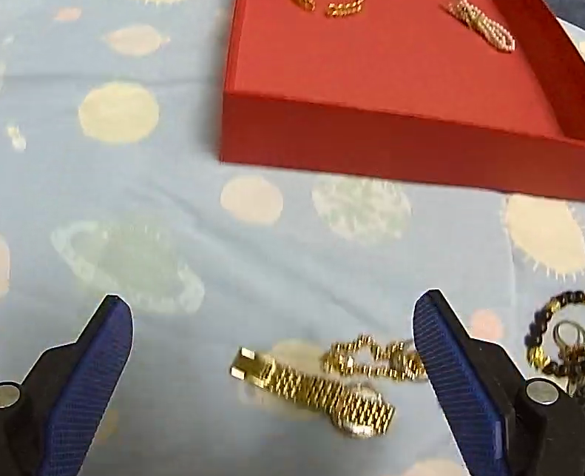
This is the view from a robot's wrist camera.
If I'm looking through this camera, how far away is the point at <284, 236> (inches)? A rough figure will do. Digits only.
8
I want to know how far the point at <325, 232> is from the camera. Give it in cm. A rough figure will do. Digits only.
21
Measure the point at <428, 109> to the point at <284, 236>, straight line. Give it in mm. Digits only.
134
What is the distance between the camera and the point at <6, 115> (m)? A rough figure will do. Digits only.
0.21
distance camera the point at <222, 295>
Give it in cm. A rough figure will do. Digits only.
19
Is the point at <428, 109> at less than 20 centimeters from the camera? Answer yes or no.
No
